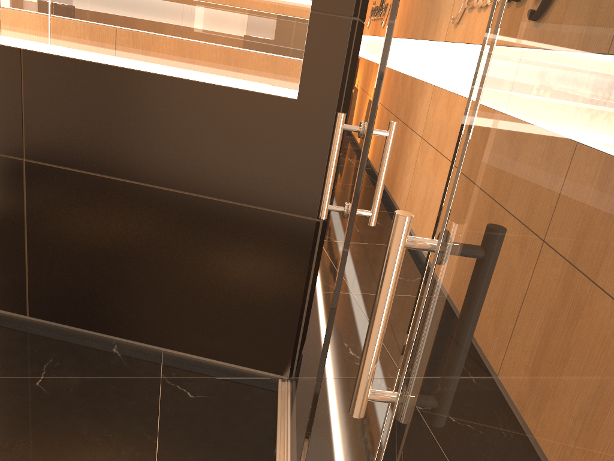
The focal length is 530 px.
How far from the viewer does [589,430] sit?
32 centimetres

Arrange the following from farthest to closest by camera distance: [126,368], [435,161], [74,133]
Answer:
[435,161] → [126,368] → [74,133]

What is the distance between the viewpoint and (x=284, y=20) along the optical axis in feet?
7.23

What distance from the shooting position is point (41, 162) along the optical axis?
259cm

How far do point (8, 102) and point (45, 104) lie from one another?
190 mm

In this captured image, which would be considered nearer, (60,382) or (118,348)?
(60,382)

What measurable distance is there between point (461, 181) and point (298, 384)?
180 centimetres

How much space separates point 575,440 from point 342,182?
1.46m

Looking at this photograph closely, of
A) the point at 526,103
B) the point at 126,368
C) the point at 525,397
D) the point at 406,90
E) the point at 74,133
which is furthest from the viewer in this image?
the point at 406,90

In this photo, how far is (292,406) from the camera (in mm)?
2331

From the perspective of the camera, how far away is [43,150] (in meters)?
2.56

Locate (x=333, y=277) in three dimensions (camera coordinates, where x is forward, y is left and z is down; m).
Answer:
(1.66, -0.08, 0.15)

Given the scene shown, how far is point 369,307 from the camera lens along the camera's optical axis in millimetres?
3764

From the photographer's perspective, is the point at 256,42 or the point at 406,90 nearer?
the point at 256,42

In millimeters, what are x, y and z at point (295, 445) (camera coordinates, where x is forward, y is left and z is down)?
(2040, 45, 825)

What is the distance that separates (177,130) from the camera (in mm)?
2425

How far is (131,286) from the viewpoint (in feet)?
8.96

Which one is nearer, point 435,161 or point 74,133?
point 74,133

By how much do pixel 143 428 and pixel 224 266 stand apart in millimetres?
809

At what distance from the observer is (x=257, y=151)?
2.40 metres

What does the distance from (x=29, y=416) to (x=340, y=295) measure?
2153 millimetres

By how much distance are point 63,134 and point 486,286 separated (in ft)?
8.11

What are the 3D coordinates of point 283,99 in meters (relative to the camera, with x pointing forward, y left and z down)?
(2.31, 0.10, -0.57)
